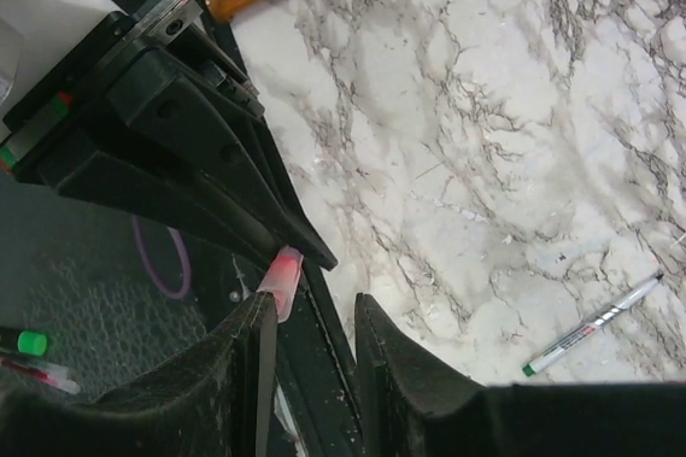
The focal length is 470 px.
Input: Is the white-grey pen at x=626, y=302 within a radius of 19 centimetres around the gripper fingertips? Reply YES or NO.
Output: NO.
